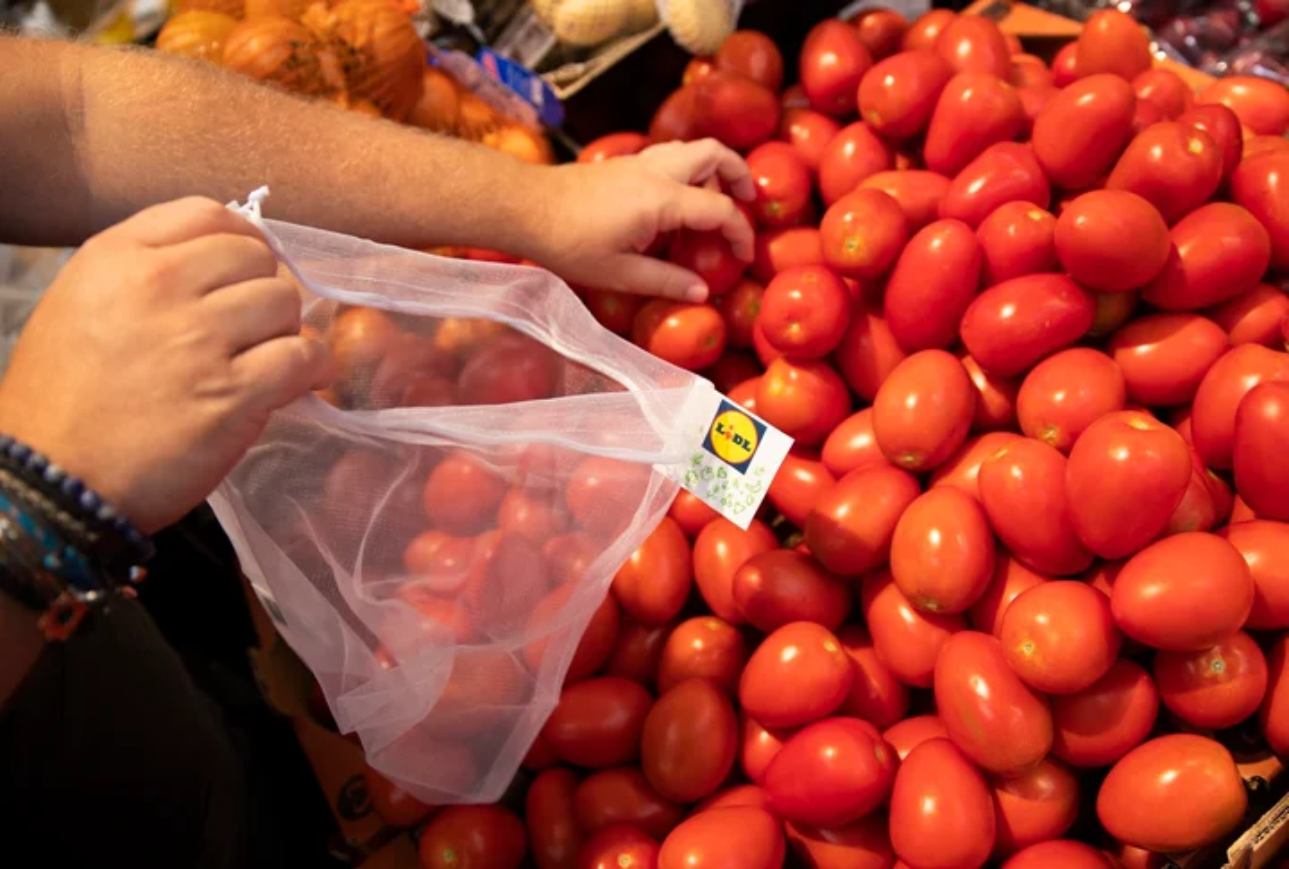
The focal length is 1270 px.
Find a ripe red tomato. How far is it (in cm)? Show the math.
Position in the image: (1173, 794)
Endpoints: (1098, 808), (1243, 782)
Size in pixels = √((1243 − 1098)² + (808 − 782)²) = 147 px
Actual size ≈ 6.5 cm
Distance = focal length × actual size / size in pixels = 1270 × 6.5 / 147 = 56.2 cm
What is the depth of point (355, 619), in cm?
59.3
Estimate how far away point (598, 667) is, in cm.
71.2
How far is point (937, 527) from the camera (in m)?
0.61
